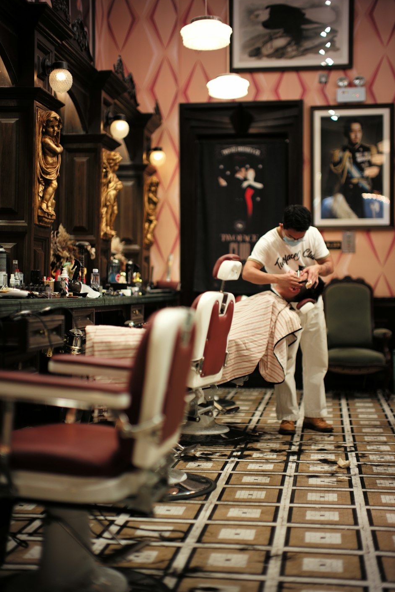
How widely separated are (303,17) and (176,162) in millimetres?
1965

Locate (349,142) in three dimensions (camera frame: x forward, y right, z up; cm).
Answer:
(657, 156, 158)

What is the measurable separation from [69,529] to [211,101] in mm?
5580

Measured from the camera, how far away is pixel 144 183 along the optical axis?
639cm

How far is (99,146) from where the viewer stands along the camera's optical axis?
17.1 feet

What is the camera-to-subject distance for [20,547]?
2293mm

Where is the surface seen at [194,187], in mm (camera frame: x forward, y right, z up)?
(6830, -29, 1162)

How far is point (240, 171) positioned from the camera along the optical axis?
6.77 m

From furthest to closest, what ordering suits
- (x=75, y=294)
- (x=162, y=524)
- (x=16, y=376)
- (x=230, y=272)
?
(x=75, y=294) → (x=230, y=272) → (x=162, y=524) → (x=16, y=376)

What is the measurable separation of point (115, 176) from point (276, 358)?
252cm

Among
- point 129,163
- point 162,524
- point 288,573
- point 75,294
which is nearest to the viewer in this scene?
point 288,573

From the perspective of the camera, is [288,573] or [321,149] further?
[321,149]

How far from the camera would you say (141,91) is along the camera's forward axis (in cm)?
684

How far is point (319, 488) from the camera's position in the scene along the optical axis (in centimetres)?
305

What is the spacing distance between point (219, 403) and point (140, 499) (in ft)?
11.5

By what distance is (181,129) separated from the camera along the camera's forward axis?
680 centimetres

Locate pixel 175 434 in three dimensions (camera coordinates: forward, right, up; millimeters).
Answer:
(1899, -65, -411)

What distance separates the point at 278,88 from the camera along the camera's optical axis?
666 cm

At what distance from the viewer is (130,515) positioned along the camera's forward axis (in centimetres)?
267

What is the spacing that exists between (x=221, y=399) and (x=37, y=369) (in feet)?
7.69

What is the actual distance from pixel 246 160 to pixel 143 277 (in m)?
1.66

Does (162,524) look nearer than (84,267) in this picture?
Yes

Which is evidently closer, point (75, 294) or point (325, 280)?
point (75, 294)
